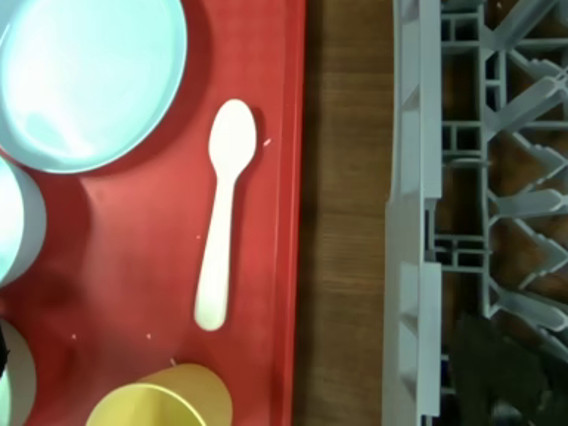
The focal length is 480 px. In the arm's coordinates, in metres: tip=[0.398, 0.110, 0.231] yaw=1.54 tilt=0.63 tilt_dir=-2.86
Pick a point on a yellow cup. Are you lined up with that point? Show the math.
Yellow cup: pixel (180, 397)
Where the gripper would land, going straight down: (299, 268)
Offset right in the image ≈ -0.059 m
Offset up in the image ≈ -0.066 m
Image right, in the arm's axes = (cos(yaw), sin(yaw)) = (cos(1.54), sin(1.54)) = (0.031, 1.000)
Image up, in the arm's axes = (-sin(yaw), cos(yaw)) = (-1.000, 0.031)
Move = offset right × image right + offset up × image up = -0.059 × (0.031, 1.000) + (-0.066) × (-1.000, 0.031) = (0.064, -0.061) m
Target = tip + move = (0.398, 0.110) + (0.064, -0.061) = (0.462, 0.049) m
Distance to move = √(0.064² + (-0.061)²) = 0.088 m
Lined up (within 0.02 m)? 0.088 ≥ 0.02, so no
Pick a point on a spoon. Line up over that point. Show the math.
Spoon: pixel (233, 137)
Where the gripper would land, going straight down: (299, 268)
Offset right in the image ≈ -0.045 m
Offset up in the image ≈ 0.089 m
Image right, in the arm's axes = (cos(yaw), sin(yaw)) = (cos(1.54), sin(1.54)) = (0.031, 1.000)
Image up, in the arm's axes = (-sin(yaw), cos(yaw)) = (-1.000, 0.031)
Move = offset right × image right + offset up × image up = -0.045 × (0.031, 1.000) + 0.089 × (-1.000, 0.031) = (-0.090, -0.042) m
Target = tip + move = (0.398, 0.110) + (-0.090, -0.042) = (0.308, 0.068) m
Distance to move = √((-0.090)² + (-0.042)²) = 0.099 m
Lined up already (within 0.02 m)? 0.099 ≥ 0.02, so no
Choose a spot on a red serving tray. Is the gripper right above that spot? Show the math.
Red serving tray: pixel (99, 302)
Where the gripper would land, going straight down: (299, 268)
Offset right in the image ≈ -0.148 m
Offset up in the image ≈ -0.030 m
Image right, in the arm's axes = (cos(yaw), sin(yaw)) = (cos(1.54), sin(1.54)) = (0.031, 1.000)
Image up, in the arm's axes = (-sin(yaw), cos(yaw)) = (-1.000, 0.031)
Move = offset right × image right + offset up × image up = -0.148 × (0.031, 1.000) + (-0.030) × (-1.000, 0.031) = (0.025, -0.149) m
Target = tip + move = (0.398, 0.110) + (0.025, -0.149) = (0.423, -0.039) m
Distance to move = √(0.025² + (-0.149)²) = 0.151 m
Lined up (within 0.02 m)? 0.151 ≥ 0.02, so no
